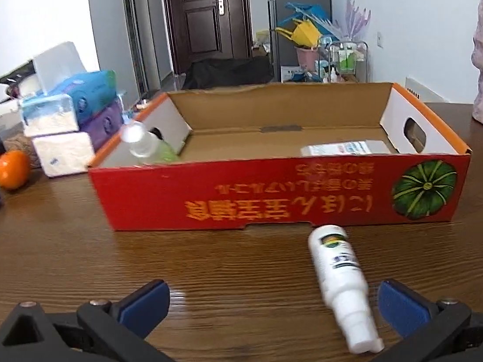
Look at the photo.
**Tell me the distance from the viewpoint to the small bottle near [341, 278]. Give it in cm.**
19.8 cm.

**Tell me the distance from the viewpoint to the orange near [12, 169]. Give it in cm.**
36.9 cm.

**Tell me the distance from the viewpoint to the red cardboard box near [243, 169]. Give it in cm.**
24.7 cm.

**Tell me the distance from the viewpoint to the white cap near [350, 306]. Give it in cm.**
18.5 cm.

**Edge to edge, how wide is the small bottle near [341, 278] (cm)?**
I'd say 2.9 cm.

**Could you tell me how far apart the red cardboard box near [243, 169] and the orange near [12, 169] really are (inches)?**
It comes to 15.2 in.

